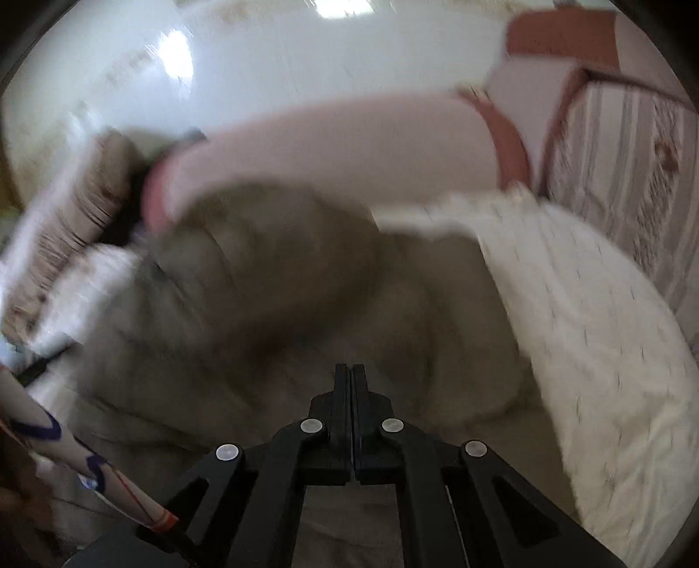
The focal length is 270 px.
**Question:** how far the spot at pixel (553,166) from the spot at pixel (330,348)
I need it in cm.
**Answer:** 56.8 centimetres

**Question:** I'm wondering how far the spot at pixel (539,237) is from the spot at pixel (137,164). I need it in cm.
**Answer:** 101.5 centimetres

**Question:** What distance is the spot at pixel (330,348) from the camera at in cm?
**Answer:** 17.9 centimetres

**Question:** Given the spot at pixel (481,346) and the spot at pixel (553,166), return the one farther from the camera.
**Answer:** The spot at pixel (553,166)

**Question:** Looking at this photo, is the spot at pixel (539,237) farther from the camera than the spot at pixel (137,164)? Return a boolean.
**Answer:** False

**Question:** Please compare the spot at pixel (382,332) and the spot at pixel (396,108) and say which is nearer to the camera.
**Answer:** The spot at pixel (382,332)

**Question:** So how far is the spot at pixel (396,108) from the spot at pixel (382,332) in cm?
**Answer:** 43.8 centimetres

